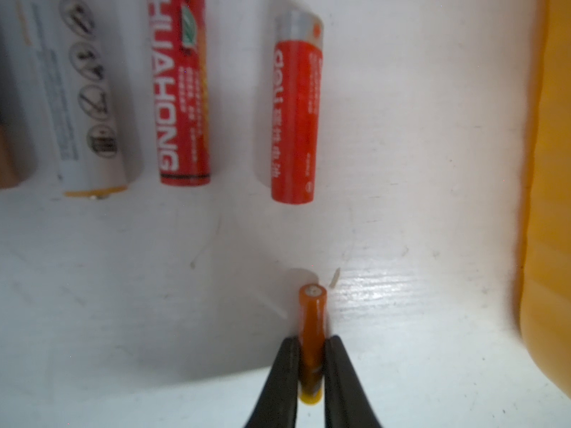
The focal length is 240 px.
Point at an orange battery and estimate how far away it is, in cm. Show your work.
Location: (312, 315)
Edges: (312, 283), (312, 404)
Size in pixels = 404 - 283 = 121 px
Physical size: about 4.4 cm
Distance = focal length * physical size / size in pixels = 240 * 4.4 / 121 = 8.7 cm
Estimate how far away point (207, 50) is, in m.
0.069
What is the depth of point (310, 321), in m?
0.087
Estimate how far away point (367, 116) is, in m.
0.079
